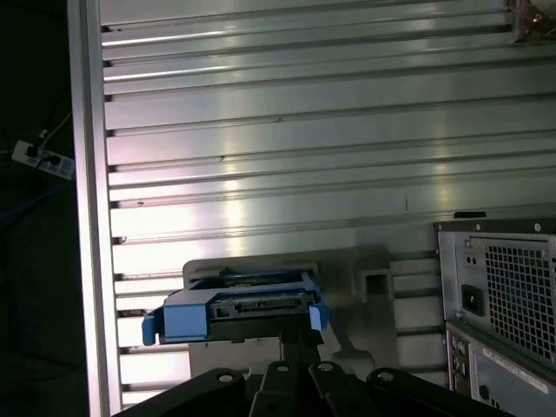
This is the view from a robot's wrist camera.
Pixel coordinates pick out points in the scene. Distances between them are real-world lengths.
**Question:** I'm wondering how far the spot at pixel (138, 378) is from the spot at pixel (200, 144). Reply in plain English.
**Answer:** The spot at pixel (200, 144) and the spot at pixel (138, 378) sit about 26.3 centimeters from each other.

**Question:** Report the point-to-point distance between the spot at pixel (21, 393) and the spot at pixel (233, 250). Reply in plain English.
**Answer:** A string stretched from the spot at pixel (21, 393) to the spot at pixel (233, 250) would measure 131.8 centimeters.

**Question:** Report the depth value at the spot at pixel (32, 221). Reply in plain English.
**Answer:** The z-distance from the camera to the spot at pixel (32, 221) is 121.2 centimeters.

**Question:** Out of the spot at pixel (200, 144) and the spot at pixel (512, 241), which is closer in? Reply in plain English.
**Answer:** Measured from the camera, the closer of the spot at pixel (200, 144) and the spot at pixel (512, 241) is the spot at pixel (512, 241).

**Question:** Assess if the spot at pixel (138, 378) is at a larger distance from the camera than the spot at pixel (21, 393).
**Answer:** no

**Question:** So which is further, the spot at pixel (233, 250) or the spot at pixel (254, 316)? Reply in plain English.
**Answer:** Of the spot at pixel (233, 250) and the spot at pixel (254, 316), the one farther from the camera is the spot at pixel (233, 250).

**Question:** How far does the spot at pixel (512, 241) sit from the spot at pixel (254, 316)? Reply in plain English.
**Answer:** Going straight from the spot at pixel (254, 316) to the spot at pixel (512, 241) covers 20.3 centimeters.

